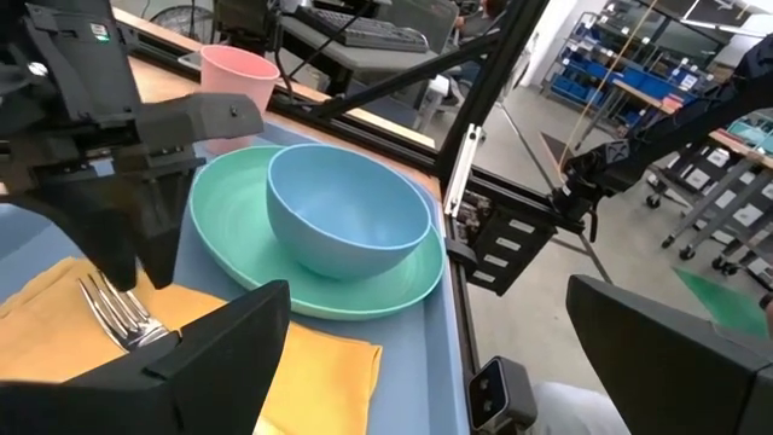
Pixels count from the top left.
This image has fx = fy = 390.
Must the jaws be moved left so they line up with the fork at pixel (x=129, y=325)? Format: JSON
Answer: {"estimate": true}
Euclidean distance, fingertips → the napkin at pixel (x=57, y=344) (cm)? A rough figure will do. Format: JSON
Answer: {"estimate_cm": 24}
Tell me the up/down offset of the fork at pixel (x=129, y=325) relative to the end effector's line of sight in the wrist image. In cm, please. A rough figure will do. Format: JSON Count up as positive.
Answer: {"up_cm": -9}
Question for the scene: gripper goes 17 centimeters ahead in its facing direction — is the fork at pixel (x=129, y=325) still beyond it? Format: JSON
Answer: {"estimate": false}
